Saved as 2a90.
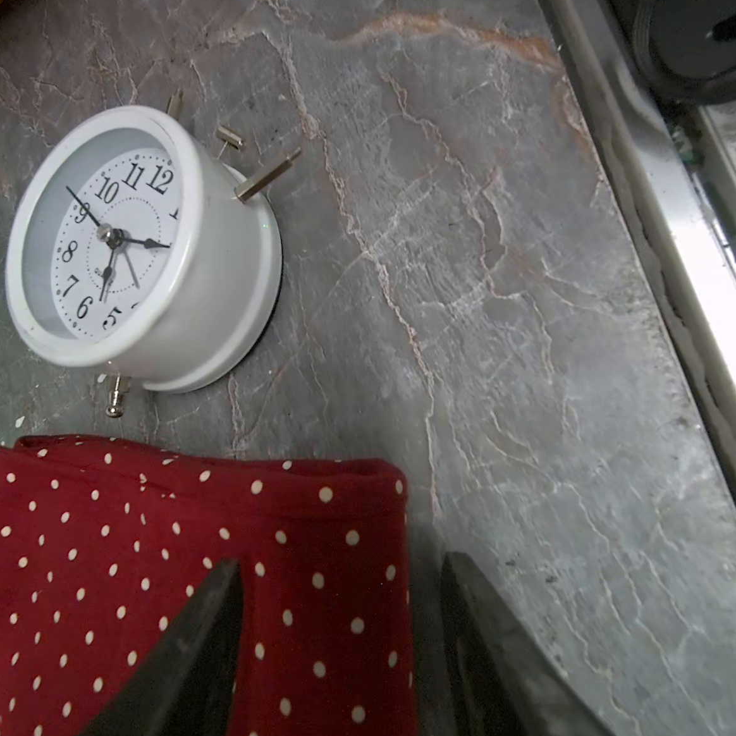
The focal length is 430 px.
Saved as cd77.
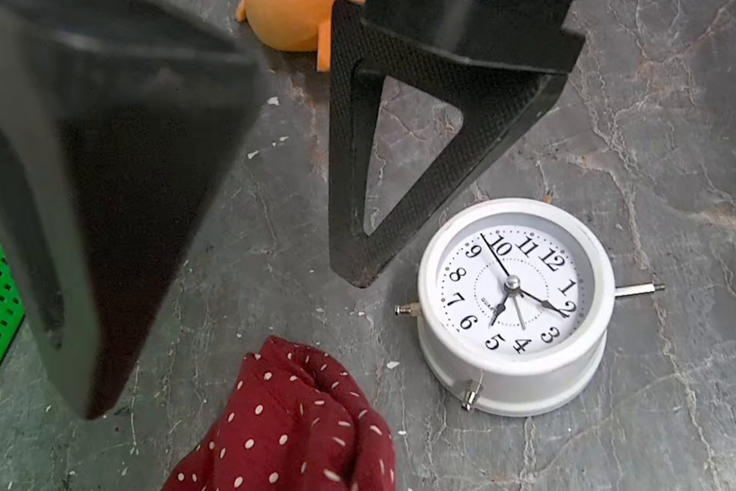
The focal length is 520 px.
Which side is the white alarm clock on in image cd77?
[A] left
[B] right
[B]
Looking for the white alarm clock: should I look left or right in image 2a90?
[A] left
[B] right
[A]
